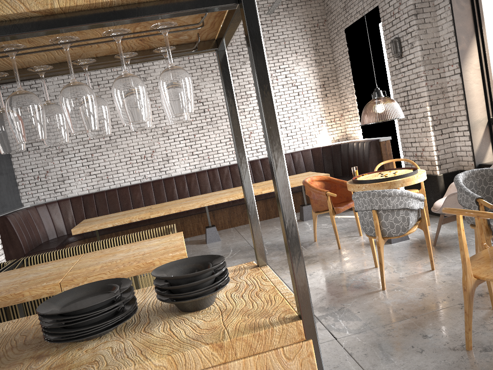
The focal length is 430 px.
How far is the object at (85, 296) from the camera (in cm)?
143.2
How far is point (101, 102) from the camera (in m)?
1.470
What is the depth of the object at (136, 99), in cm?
154.5
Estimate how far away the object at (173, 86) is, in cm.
156.8
